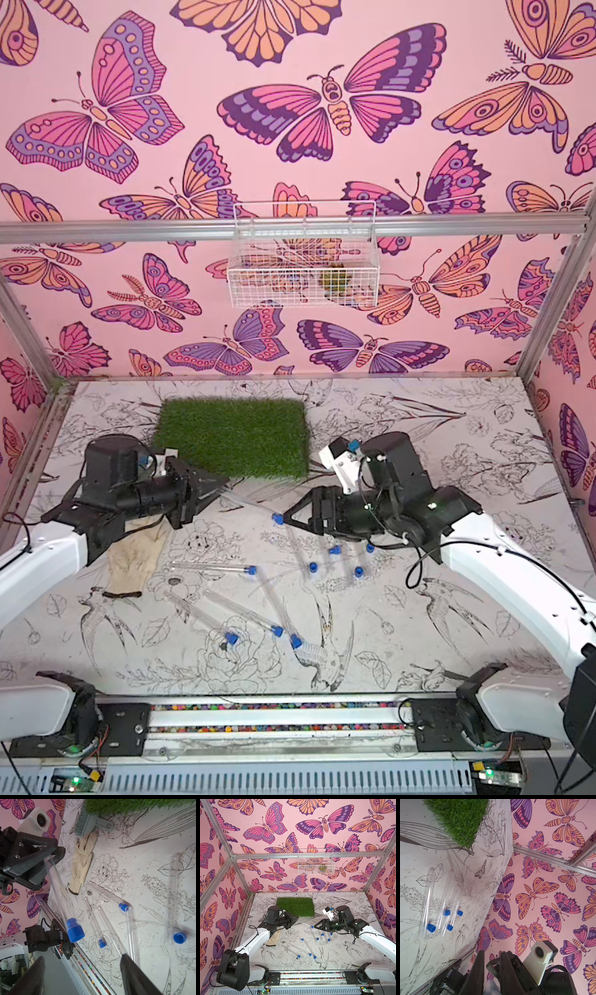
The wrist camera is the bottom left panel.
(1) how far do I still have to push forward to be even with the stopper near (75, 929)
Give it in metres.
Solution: 0.027 m.
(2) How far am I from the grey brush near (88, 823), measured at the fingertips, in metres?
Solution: 0.419 m.
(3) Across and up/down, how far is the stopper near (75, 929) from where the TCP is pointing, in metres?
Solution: 0.008 m to the left / 0.009 m up.
